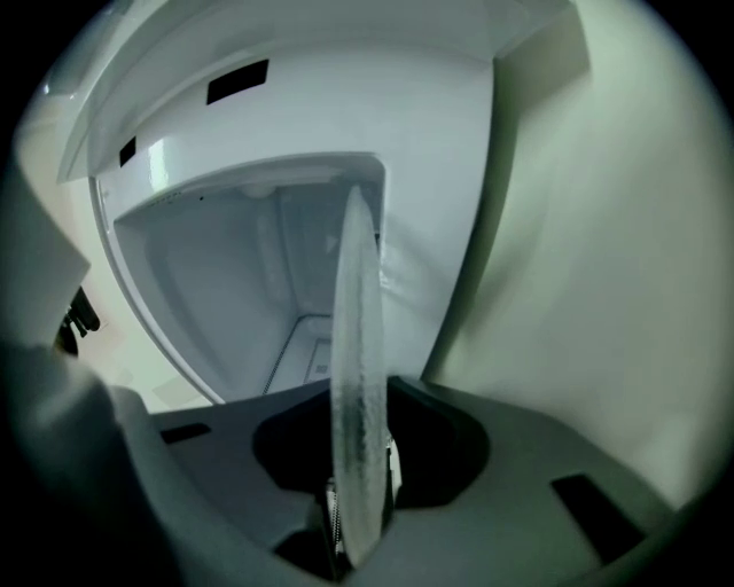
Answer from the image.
* **closer: point (257, 311) or point (333, 225):** point (257, 311)
* **point (320, 400) depth value:** 0.07 meters
* **point (264, 368) observed depth:** 0.25 meters
* **real distance point (257, 405) to point (333, 225):** 0.31 meters
